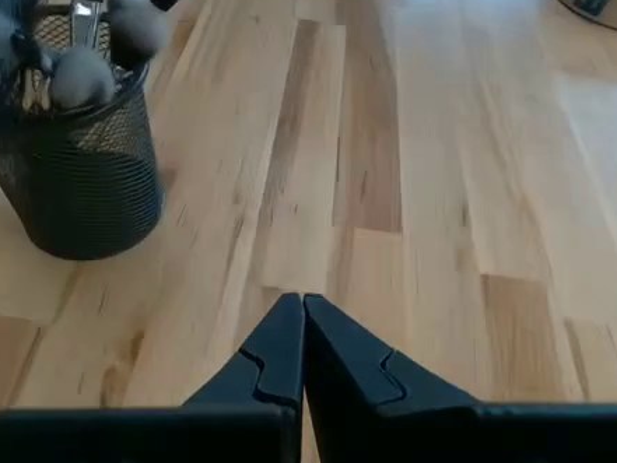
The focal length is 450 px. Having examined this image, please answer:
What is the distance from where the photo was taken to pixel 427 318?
0.814 feet

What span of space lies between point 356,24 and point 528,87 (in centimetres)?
15.7

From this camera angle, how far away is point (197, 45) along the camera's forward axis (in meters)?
0.372

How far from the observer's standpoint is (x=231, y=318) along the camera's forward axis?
231mm

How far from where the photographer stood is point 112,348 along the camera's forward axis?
8.35 inches

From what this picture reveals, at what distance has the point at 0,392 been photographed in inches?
7.58

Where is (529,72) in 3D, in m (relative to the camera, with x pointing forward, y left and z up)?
(0.407, -0.188, 0.137)

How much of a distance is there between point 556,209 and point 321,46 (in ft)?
0.733

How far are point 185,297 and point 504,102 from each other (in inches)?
11.56

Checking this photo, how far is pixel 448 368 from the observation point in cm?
23.3

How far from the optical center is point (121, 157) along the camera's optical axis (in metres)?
0.203

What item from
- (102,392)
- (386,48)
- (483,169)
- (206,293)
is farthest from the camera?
(386,48)

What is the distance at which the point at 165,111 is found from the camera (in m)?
0.318

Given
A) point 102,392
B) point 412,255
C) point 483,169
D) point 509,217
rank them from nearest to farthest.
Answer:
point 102,392 → point 412,255 → point 509,217 → point 483,169

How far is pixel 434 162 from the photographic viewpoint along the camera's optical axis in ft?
1.057

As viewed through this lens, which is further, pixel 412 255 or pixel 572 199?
pixel 572 199

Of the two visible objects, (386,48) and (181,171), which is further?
(386,48)

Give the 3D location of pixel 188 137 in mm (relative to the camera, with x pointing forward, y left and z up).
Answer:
(305, 83, 64)

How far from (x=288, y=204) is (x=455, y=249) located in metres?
0.103

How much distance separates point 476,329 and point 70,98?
0.220 meters

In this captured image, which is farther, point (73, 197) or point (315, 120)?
point (315, 120)

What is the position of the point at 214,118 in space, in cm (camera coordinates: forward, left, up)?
(32.0, 6.7, 8.1)

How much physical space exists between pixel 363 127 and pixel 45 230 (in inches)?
8.68
